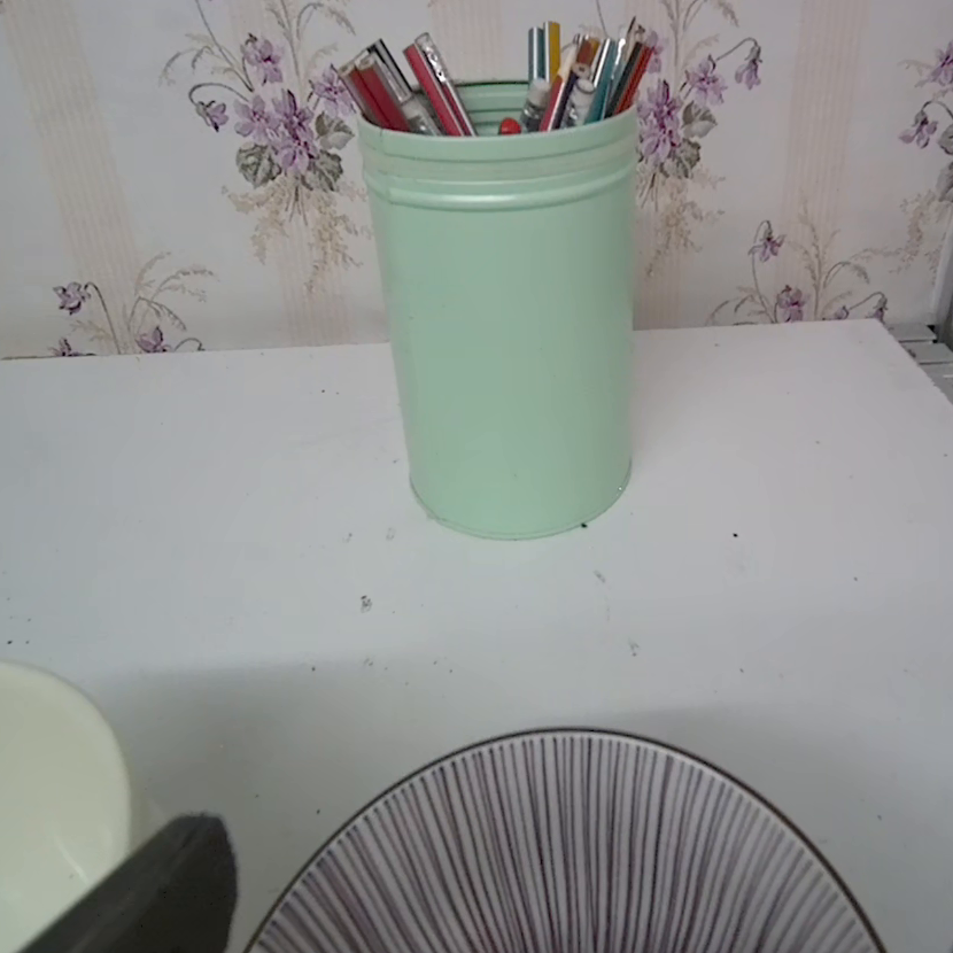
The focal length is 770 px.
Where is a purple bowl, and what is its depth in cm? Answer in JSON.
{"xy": [571, 950], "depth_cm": 16.7}
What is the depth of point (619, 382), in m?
0.33
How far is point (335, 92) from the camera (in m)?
0.44
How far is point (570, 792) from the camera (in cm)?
16.5
